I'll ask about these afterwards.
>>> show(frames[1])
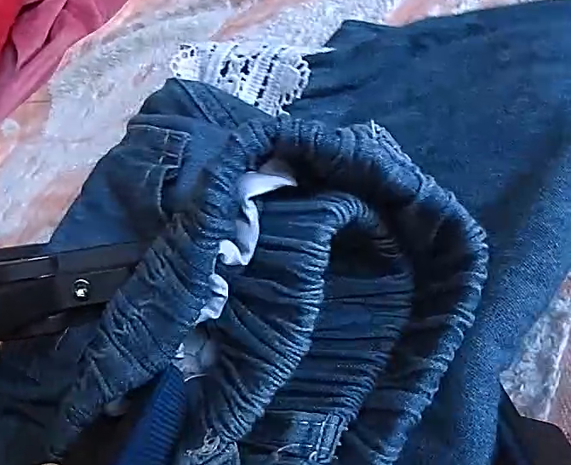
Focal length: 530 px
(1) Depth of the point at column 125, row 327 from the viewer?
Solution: ~10.3cm
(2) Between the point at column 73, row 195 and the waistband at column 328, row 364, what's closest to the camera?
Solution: The waistband at column 328, row 364
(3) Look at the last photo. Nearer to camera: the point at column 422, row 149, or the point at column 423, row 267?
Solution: The point at column 423, row 267
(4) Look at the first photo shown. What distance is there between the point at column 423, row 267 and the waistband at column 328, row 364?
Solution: ~2.8cm
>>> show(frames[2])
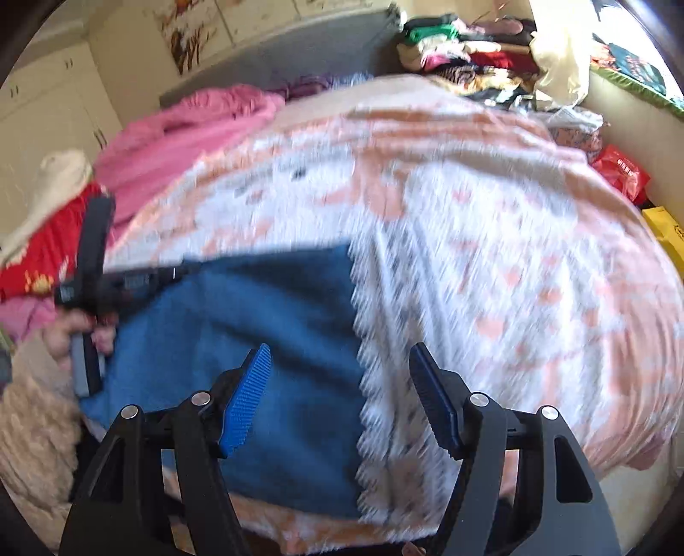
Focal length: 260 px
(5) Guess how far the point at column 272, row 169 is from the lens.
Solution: ~43.3cm
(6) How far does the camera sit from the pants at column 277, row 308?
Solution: ~19.7cm
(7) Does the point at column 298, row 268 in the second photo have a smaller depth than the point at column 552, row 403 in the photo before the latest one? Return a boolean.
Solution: False
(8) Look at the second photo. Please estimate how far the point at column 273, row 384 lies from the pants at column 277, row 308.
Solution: ~5.9cm
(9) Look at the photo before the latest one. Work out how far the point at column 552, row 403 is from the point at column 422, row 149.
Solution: ~7.3cm
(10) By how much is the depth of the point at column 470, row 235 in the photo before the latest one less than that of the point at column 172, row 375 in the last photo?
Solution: 9.0cm
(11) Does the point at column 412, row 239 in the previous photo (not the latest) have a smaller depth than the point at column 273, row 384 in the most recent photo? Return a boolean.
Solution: True
